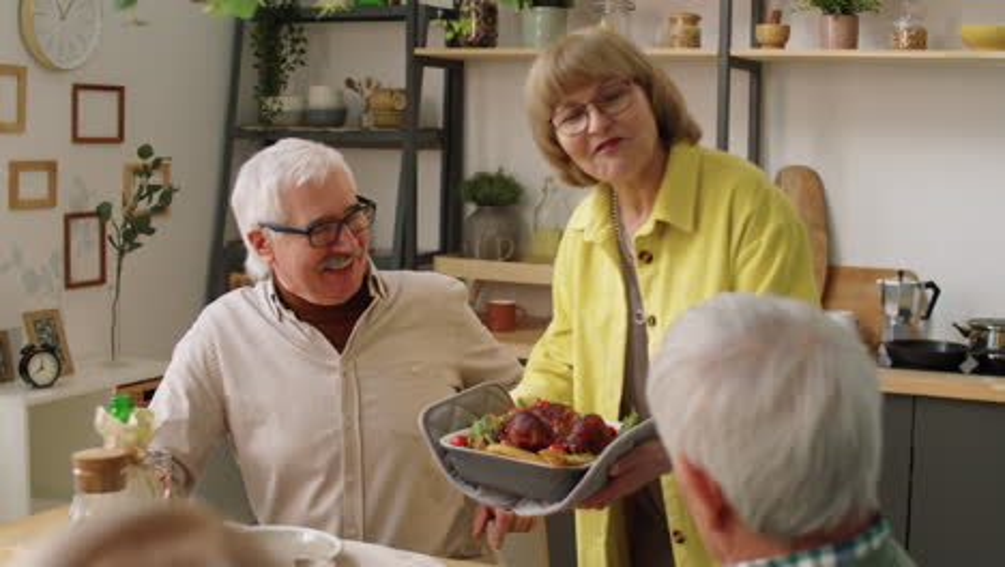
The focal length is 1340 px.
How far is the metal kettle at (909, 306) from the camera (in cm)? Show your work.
Opposite edges: (904, 271), (904, 339)
True size ≈ 19.5 cm
Size in pixels = 339 - 271 = 68 px
Depth = focal length * true size / size in pixels = 1340 * 19.5 / 68 = 384.3 cm
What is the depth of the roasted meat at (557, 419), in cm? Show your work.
Opposite edges: (537, 400), (568, 434)
True size ≈ 7.0 cm
Size in pixels = sqrt((568 - 537)^2 + (434 - 400)^2) = 46 px
Depth = focal length * true size / size in pixels = 1340 * 7.0 / 46 = 203.9 cm
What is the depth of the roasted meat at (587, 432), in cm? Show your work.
Opposite edges: (600, 417), (569, 452)
True size ≈ 7.0 cm
Size in pixels = sqrt((600 - 569)^2 + (452 - 417)^2) = 47 px
Depth = focal length * true size / size in pixels = 1340 * 7.0 / 47 = 199.6 cm
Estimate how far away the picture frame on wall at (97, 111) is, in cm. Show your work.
Opposite edges: (98, 83), (98, 144)
True size ≈ 18.7 cm
Size in pixels = 144 - 83 = 61 px
Depth = focal length * true size / size in pixels = 1340 * 18.7 / 61 = 410.8 cm
